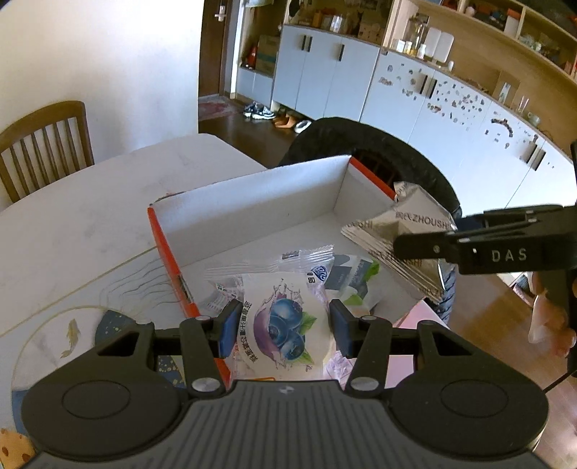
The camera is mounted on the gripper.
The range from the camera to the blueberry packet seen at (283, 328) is 13 cm.
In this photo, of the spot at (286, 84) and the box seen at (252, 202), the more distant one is the spot at (286, 84).
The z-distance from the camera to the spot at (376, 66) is 154 cm.
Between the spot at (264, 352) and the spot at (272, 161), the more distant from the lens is the spot at (272, 161).
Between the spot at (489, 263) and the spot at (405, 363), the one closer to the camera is the spot at (489, 263).
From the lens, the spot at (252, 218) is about 35 cm away.
